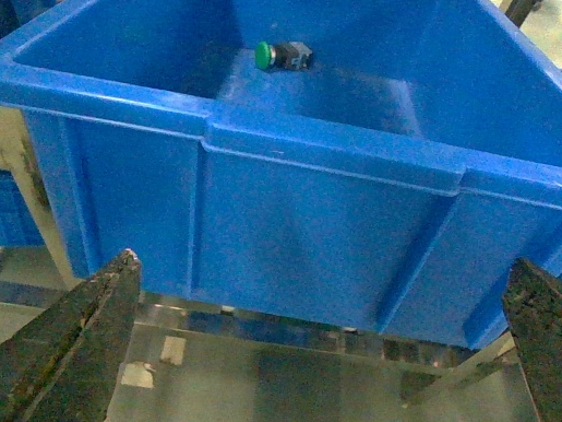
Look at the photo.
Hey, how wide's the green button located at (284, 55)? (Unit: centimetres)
3.7 centimeters.
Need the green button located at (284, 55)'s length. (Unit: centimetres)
8.1 centimeters.
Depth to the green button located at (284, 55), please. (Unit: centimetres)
61.4 centimeters.
